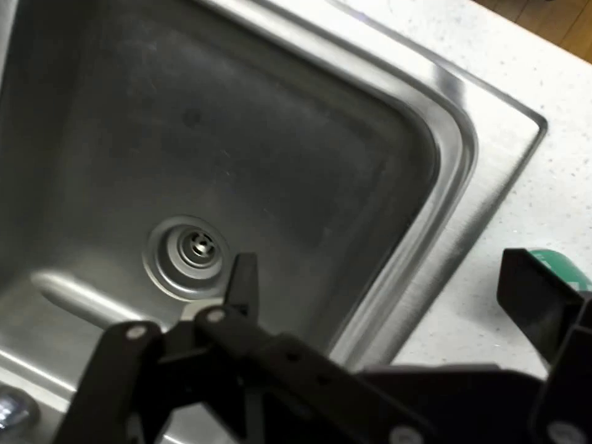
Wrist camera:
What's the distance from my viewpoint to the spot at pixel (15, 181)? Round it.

About 45 centimeters.

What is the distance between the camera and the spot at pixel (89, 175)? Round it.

About 53 centimeters.

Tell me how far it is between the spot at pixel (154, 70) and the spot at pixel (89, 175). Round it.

About 15 centimeters.

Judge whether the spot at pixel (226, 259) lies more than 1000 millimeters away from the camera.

Nope.

